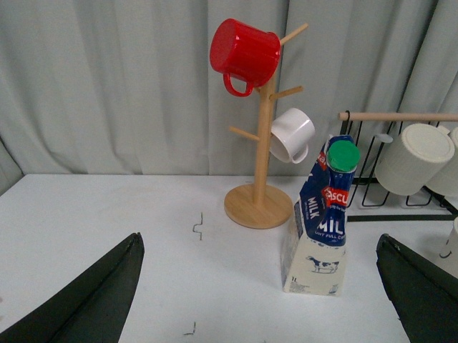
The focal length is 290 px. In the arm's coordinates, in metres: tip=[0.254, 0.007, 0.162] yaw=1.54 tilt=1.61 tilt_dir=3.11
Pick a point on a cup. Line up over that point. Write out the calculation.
Cup: pixel (293, 128)
Going straight down, the gripper lands: below the picture
Error right in the picture ≈ 0.099 m
Error up in the picture ≈ 0.359 m
Picture right, in the arm's axes = (cos(yaw), sin(yaw)) = (cos(1.54), sin(1.54)) = (0.031, 1.000)
Picture up, in the arm's axes = (-sin(yaw), cos(yaw)) = (-1.000, 0.031)
Move = error right × picture right + error up × picture up = 0.099 × (0.031, 1.000) + 0.359 × (-1.000, 0.031) = (-0.356, 0.110) m
New position = tip + move = (0.254, 0.007) + (-0.356, 0.110) = (-0.102, 0.117) m
Length of the move = √((-0.356)² + 0.110²) = 0.373 m
Lined up before the move (within 0.02 m)? 0.373 ≥ 0.02, so no
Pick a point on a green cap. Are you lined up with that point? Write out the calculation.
Green cap: pixel (342, 153)
Going straight down, the gripper lands: below the picture
Error right in the picture ≈ 0.105 m
Error up in the picture ≈ 0.177 m
Picture right, in the arm's axes = (cos(yaw), sin(yaw)) = (cos(1.54), sin(1.54)) = (0.031, 1.000)
Picture up, in the arm's axes = (-sin(yaw), cos(yaw)) = (-1.000, 0.031)
Move = error right × picture right + error up × picture up = 0.105 × (0.031, 1.000) + 0.177 × (-1.000, 0.031) = (-0.174, 0.110) m
New position = tip + move = (0.254, 0.007) + (-0.174, 0.110) = (0.080, 0.117) m
Length of the move = √((-0.174)² + 0.110²) = 0.206 m
Lined up (within 0.02 m)? 0.206 ≥ 0.02, so no
